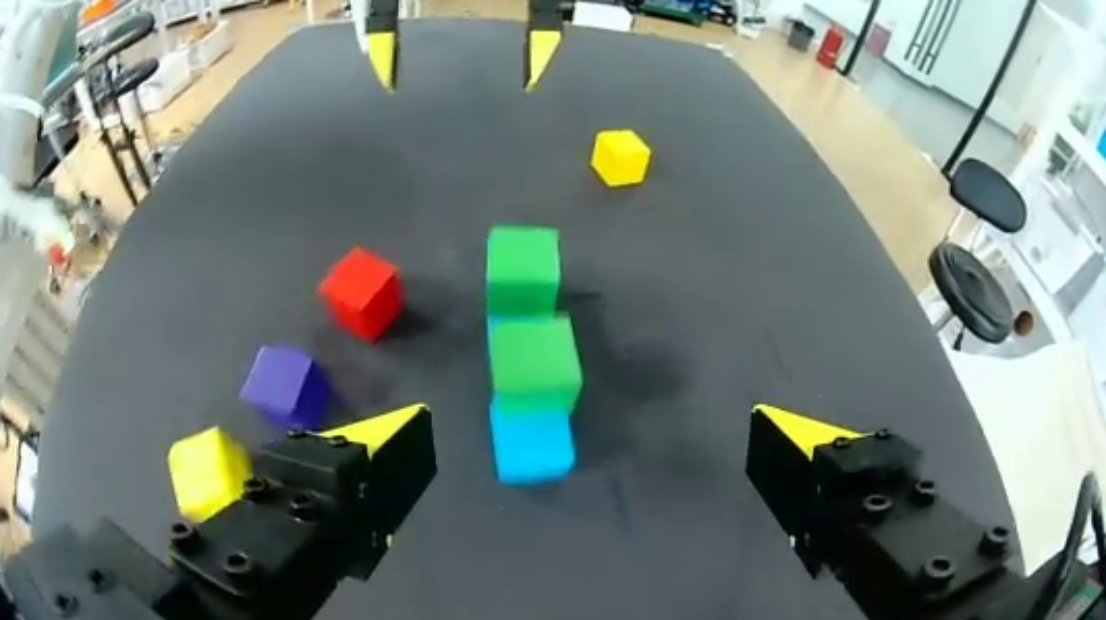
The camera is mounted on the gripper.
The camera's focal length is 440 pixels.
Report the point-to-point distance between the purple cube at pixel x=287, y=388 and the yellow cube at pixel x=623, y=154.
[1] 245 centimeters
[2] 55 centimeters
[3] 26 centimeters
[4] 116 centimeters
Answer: [3] 26 centimeters
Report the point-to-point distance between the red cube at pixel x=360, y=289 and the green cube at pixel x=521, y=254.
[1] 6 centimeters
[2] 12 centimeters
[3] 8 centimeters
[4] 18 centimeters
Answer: [3] 8 centimeters
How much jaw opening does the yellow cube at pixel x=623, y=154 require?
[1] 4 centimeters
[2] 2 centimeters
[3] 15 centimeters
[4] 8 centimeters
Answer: [1] 4 centimeters
